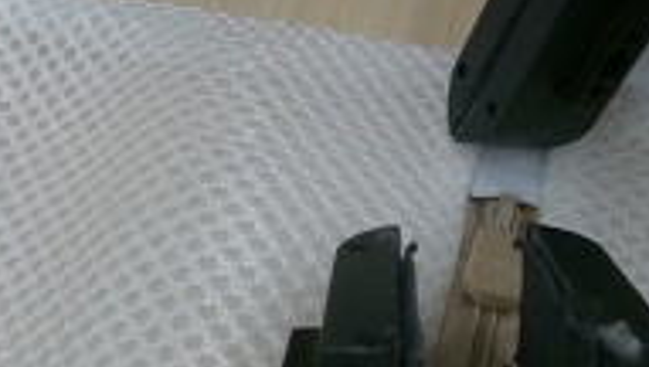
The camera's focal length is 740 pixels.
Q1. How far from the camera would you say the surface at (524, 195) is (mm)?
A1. 134 mm

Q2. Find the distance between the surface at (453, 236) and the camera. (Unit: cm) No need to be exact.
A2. 13 cm

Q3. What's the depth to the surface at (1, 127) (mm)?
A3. 155 mm

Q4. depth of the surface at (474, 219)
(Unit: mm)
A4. 132 mm

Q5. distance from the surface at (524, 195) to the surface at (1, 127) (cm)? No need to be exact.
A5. 10 cm

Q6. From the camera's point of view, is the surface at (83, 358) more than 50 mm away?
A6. Yes

